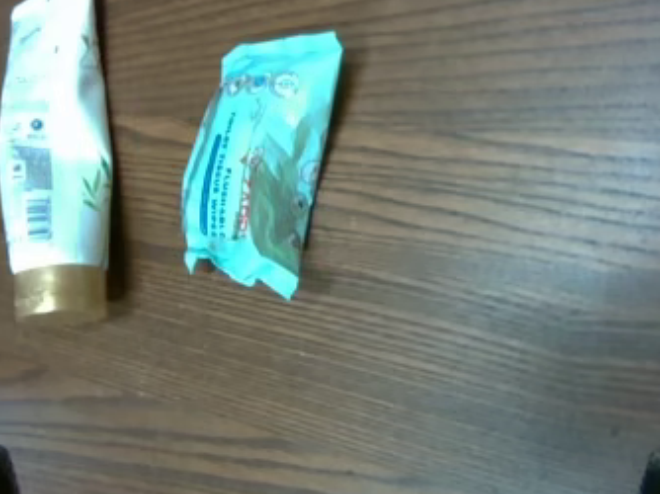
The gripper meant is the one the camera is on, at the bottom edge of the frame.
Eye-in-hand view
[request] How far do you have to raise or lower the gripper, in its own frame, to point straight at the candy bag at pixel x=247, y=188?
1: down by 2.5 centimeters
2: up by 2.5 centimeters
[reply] 1
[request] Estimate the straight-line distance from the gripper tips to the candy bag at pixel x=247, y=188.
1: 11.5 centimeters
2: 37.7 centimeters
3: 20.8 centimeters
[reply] 3
